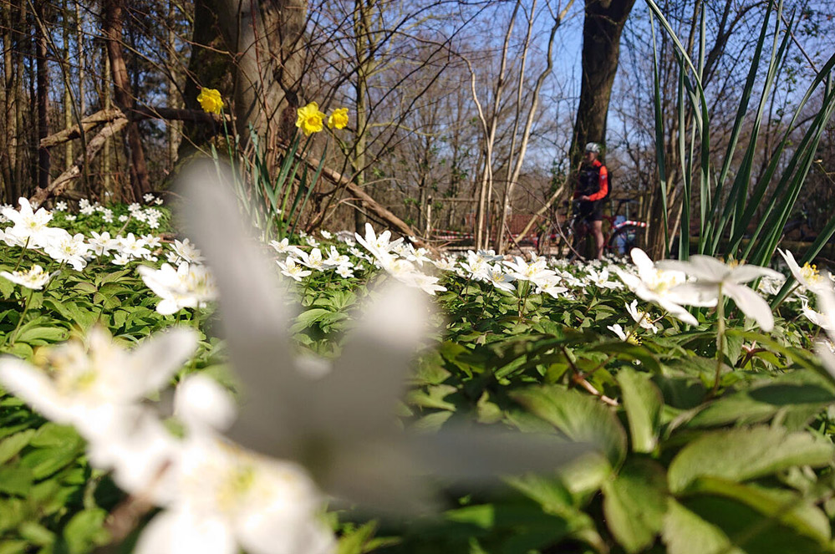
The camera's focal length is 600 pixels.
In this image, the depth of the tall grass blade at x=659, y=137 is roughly 66.0 cm.
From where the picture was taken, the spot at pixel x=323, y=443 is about 29.5 cm away.
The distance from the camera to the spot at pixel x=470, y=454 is 29.5 cm.
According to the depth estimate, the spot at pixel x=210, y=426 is 30.3 cm from the camera.
